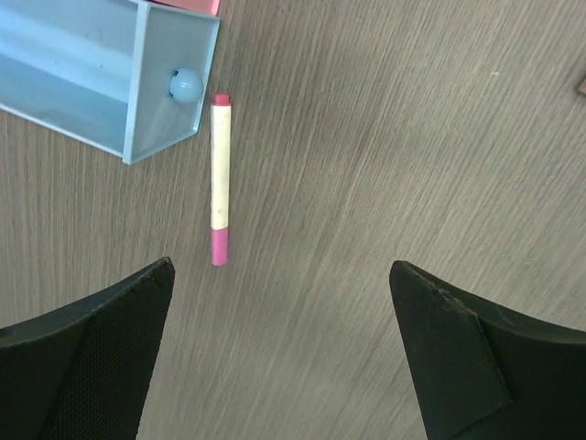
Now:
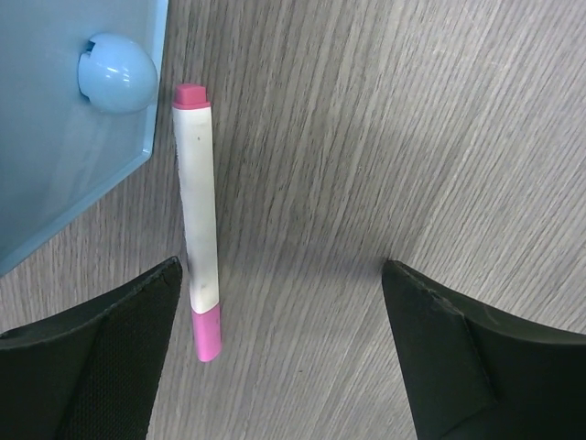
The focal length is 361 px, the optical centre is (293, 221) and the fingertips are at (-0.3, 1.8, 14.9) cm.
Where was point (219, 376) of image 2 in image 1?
[225, 285]
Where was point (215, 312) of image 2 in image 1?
[225, 232]
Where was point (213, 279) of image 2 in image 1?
[225, 208]
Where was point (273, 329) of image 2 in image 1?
[260, 249]
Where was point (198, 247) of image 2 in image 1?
[218, 182]
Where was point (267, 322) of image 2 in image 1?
[257, 243]
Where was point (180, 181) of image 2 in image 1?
[211, 146]
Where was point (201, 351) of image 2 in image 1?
[214, 257]
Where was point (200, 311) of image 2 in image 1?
[215, 227]
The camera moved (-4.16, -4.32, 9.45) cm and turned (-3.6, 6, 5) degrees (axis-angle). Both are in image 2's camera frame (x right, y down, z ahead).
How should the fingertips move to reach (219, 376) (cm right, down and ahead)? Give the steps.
In image 1: (225, 285)
Lens distortion: small
With the camera's turn undone = (225, 285) rotated by (3.6, -6, -5) degrees = (191, 271)
Disparity in y = 271 - 376 = -105 px
Pixels from centre = 271 - 221 = 50 px
Depth = (focal length · move down - pixels from centre · move ahead) / disparity = (361 · (-4.32) - 50 · 9.45) / (-105) = (-1559.52 - 472.5) / (-105) = -2032.02 / (-105) = 19.4 cm
Right of the camera = (x - centre x) · depth / focal length = (219 - 293) · 19.4 / 361 = -4.0 cm
Down from the camera = (y - centre y) · depth / focal length = (376 - 221) · 19.4 / 361 = 8.3 cm
Offset = (right, down, depth) - fingertips = (-4.0, 8.3, 19.4) - (-0.3, 1.8, 14.9) = (-3.7, 6.5, 4.5) cm
Between the fingers? no
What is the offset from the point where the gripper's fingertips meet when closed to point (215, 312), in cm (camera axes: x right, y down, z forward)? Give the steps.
In image 1: (225, 232)
Lens distortion: small
With the camera's turn undone = (225, 232) rotated by (3.6, -6, -5) degrees = (185, 217)
Disparity in y = 217 - 312 = -95 px
Pixels from centre = 217 - 221 = -4 px
Depth = (focal length · move down - pixels from centre · move ahead) / disparity = (361 · (-4.32) - (-4) · 9.45) / (-95) = (-1559.52 - (-37.8)) / (-95) = -1521.72 / (-95) = 16.0 cm
Right of the camera = (x - centre x) · depth / focal length = (215 - 293) · 16.0 / 361 = -3.5 cm
Down from the camera = (y - centre y) · depth / focal length = (312 - 221) · 16.0 / 361 = 4.0 cm
Offset = (right, down, depth) - fingertips = (-3.5, 4.0, 16.0) - (-0.3, 1.8, 14.9) = (-3.2, 2.2, 1.1) cm
Between the fingers? no
